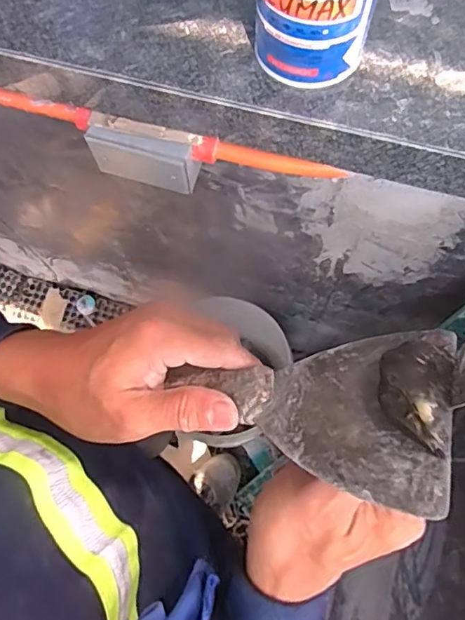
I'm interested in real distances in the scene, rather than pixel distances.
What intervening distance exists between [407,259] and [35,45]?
0.529 m

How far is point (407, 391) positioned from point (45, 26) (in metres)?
0.478

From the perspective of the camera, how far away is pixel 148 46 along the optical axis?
1.482 ft

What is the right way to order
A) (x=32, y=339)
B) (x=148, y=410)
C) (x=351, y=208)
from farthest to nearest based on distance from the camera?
(x=351, y=208) > (x=32, y=339) > (x=148, y=410)

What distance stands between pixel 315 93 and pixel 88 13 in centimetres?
25.3

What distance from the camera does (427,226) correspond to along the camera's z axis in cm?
58.1

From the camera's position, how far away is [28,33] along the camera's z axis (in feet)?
1.512

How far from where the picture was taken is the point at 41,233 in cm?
117.0

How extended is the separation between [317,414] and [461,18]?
428mm

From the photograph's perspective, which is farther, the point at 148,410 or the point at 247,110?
the point at 247,110

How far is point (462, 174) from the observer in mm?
437

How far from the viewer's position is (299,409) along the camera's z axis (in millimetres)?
265

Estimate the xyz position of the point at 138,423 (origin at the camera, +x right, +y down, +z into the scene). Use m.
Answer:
(-0.049, 0.057, 0.274)

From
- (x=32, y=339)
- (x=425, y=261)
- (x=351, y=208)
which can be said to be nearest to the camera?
(x=32, y=339)

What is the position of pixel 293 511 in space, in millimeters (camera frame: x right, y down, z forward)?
(29, 94, 261)

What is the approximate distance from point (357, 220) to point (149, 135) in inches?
11.06

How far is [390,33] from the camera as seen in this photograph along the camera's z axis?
17.68 inches

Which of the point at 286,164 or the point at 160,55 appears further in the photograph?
the point at 286,164

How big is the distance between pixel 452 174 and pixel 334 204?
170 mm

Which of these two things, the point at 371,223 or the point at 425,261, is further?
the point at 425,261

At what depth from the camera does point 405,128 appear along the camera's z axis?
418mm

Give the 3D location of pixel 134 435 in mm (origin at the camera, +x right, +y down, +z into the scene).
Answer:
(-52, 64, 277)

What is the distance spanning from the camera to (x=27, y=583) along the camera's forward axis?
25.1 cm
